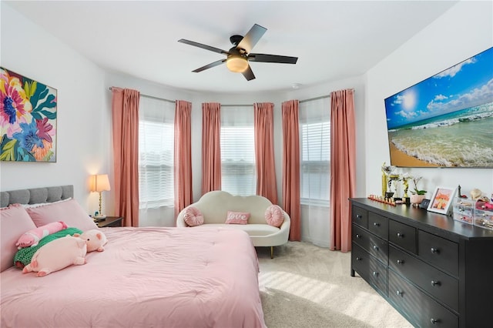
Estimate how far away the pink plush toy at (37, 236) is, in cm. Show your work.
Edge pixels: (16, 246), (64, 221)
Real span ~ 37.7 cm
Span in pixels = sqrt((64 - 16)**2 + (246 - 221)**2) = 54 px
Focal length ~ 260 px
Depth = focal length * real span / span in pixels = 260 * 37.7 / 54 = 181.5 cm
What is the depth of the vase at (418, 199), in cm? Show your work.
Edge pixels: (409, 197), (425, 197)
Real span ~ 15.1 cm
Span in pixels = 425 - 409 = 16 px
Depth = focal length * real span / span in pixels = 260 * 15.1 / 16 = 245.4 cm
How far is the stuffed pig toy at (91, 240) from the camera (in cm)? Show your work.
Edge pixels: (73, 236), (105, 234)
Real span ~ 25.6 cm
Span in pixels = sqrt((105 - 73)**2 + (236 - 234)**2) = 32 px
Depth = focal length * real span / span in pixels = 260 * 25.6 / 32 = 208.0 cm
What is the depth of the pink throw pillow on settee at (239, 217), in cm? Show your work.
Edge pixels: (226, 217), (248, 219)
Real span ~ 37.3 cm
Span in pixels = sqrt((248 - 226)**2 + (219 - 217)**2) = 22 px
Depth = focal length * real span / span in pixels = 260 * 37.3 / 22 = 440.8 cm
